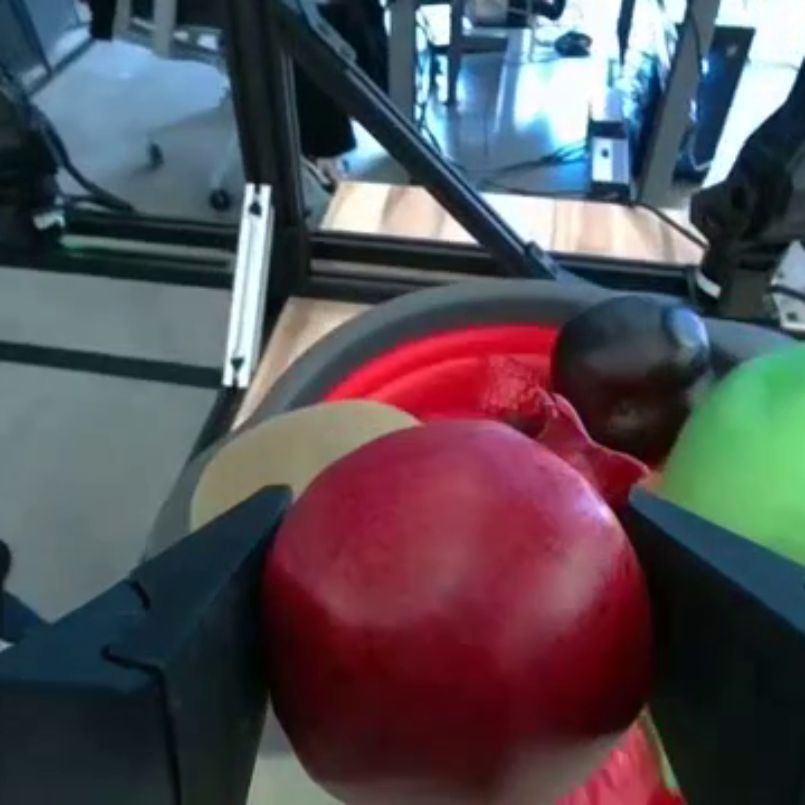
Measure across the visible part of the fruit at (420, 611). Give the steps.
Physical span ≈ 4.4 cm
Edge pixels: (265, 614), (647, 609)
Apparent span = √((647 - 265)² + (614 - 609)²) = 382 px
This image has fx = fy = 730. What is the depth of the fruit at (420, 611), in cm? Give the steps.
Depth = focal length × physical span / apparent span = 730 × 4.4 / 382 = 8.4 cm
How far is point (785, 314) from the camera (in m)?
0.561
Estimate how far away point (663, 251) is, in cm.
66.5
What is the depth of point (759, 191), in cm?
48.3
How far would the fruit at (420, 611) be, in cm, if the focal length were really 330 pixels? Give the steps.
Depth = focal length × physical span / apparent span = 330 × 4.4 / 382 = 3.8 cm
